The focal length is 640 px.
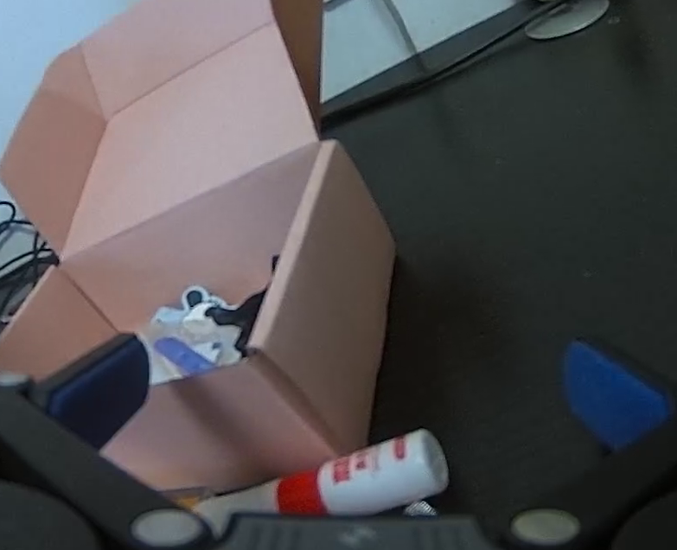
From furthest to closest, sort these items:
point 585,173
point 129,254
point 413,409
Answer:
point 129,254, point 585,173, point 413,409

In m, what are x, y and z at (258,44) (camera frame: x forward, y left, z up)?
(0.314, 0.042, 0.118)

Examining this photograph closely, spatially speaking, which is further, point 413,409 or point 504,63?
point 504,63

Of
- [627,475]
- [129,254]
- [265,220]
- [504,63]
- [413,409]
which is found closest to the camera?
[627,475]

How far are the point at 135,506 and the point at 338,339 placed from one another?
0.441ft

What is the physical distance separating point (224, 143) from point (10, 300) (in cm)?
34.5

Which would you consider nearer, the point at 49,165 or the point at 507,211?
the point at 507,211

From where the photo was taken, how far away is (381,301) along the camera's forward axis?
23.5 centimetres

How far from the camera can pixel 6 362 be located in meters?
0.267

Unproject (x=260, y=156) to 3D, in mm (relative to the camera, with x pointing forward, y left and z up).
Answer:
(260, 32, 49)

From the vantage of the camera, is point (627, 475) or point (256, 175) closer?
point (627, 475)

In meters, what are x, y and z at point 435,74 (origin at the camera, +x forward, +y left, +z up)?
(0.397, -0.063, 0.129)

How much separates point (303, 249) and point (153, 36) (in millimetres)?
226

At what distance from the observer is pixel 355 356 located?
0.669 feet

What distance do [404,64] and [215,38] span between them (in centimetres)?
17.5

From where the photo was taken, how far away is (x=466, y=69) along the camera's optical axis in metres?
0.387

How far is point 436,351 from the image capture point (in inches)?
8.29

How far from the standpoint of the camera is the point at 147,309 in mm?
318

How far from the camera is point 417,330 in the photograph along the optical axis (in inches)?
8.80

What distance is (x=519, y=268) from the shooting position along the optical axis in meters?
0.220

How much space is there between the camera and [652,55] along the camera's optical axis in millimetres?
277

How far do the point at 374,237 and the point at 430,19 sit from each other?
283 millimetres

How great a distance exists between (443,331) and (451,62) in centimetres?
23.9
